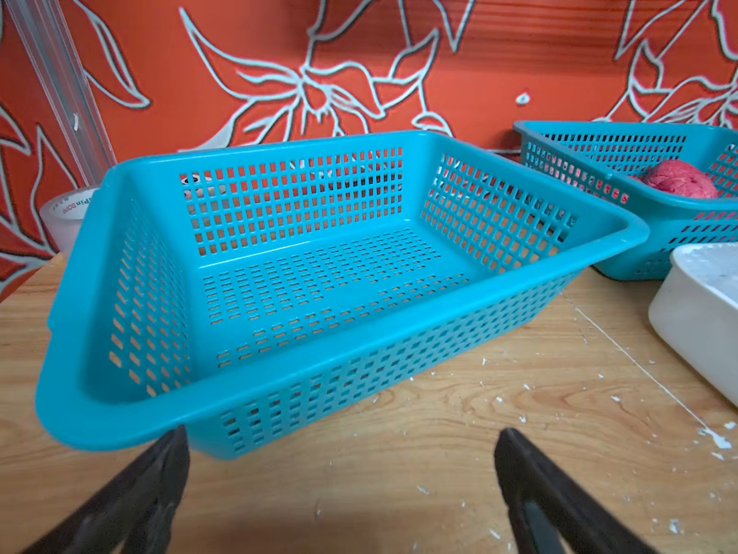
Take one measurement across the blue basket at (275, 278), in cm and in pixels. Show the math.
Real span ≈ 26.8 cm
Edge pixels: (49, 322), (585, 267)
Apparent span = √((585 − 49)² + (322 − 267)²) = 539 px
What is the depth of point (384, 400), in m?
0.221
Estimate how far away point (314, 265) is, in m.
0.333
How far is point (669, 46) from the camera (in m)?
0.432
